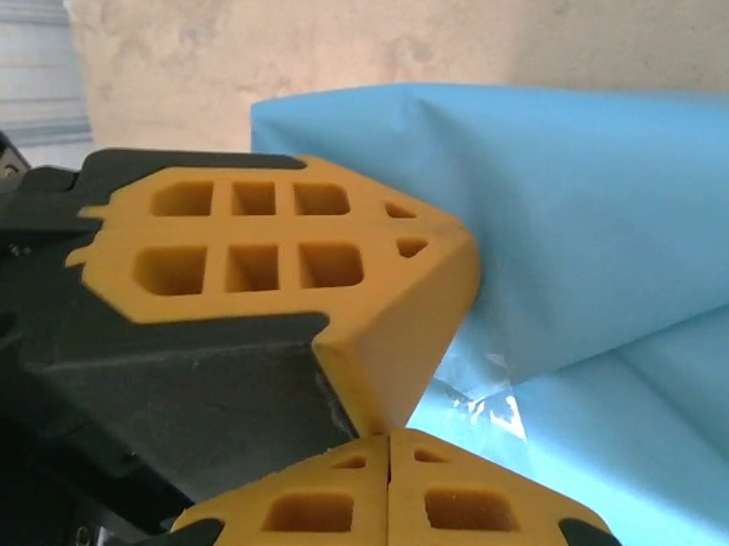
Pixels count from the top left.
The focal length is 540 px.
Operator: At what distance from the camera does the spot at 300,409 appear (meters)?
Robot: Around 0.080 meters.
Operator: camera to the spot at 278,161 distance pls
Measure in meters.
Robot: Around 0.106 meters.
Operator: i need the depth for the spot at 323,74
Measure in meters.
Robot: Around 0.317 meters.
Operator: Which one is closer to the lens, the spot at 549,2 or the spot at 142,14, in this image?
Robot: The spot at 549,2.
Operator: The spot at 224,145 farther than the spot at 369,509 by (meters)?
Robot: Around 0.335 meters.
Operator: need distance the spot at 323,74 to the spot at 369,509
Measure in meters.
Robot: Around 0.291 meters.
